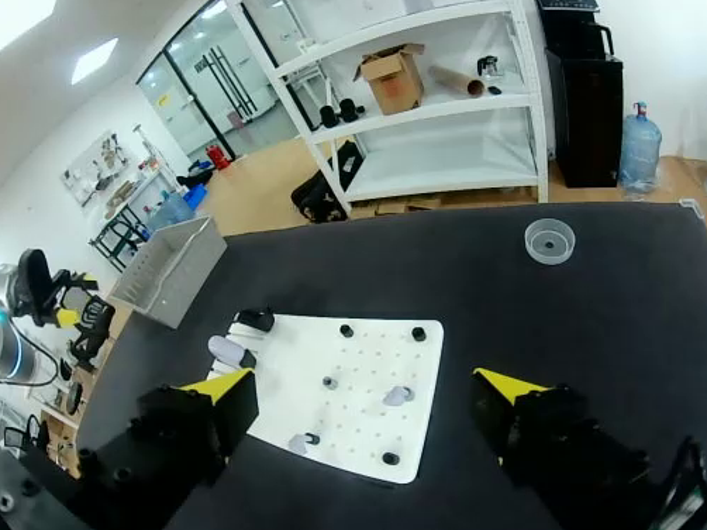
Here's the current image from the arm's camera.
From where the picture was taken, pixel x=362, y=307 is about 13.5in away.
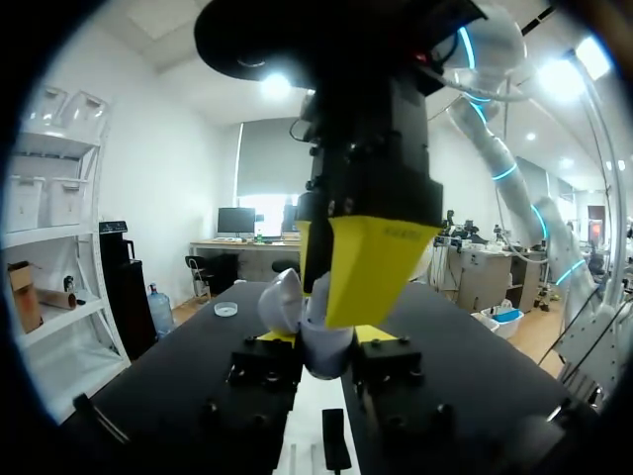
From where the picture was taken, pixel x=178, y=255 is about 77.1in away.
